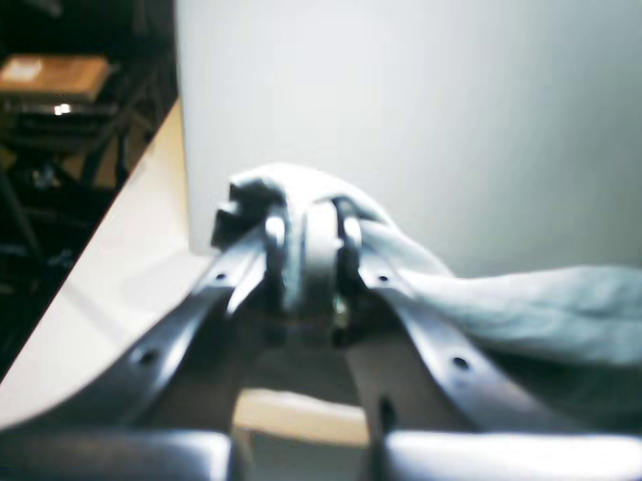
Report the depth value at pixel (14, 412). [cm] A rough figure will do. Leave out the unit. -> 38
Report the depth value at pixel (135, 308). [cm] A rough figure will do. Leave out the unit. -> 49
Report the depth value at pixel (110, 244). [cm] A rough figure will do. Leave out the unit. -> 57
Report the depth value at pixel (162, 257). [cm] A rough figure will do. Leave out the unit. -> 56
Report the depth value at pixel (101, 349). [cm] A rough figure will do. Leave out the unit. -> 45
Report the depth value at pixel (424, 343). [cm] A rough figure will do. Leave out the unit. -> 7
